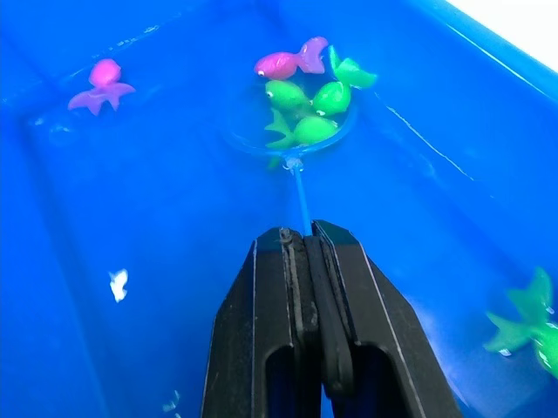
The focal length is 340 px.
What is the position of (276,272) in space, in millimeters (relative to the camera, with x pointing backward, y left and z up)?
(-68, 1, -13)

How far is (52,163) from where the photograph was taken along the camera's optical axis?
0.181 metres

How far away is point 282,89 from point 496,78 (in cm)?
9.4

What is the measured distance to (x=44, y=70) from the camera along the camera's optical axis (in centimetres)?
18.0

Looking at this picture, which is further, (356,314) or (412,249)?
(412,249)

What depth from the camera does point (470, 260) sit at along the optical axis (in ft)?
0.449

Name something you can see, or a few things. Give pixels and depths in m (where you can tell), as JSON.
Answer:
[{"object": "pink fish", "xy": [287, 61], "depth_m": 0.179}, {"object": "net", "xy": [300, 197]}]

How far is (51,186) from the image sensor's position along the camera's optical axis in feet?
0.567

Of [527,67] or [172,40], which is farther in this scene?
[172,40]

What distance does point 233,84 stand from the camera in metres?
0.191

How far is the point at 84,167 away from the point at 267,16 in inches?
5.51

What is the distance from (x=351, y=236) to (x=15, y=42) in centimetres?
19.1

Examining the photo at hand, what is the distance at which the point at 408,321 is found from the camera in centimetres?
6.0

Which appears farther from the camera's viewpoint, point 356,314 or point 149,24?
point 149,24

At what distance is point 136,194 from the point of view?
0.166 meters

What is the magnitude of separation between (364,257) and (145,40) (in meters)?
0.194

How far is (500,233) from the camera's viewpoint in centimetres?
13.9

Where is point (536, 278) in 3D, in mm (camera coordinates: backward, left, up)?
(-128, -98, -27)
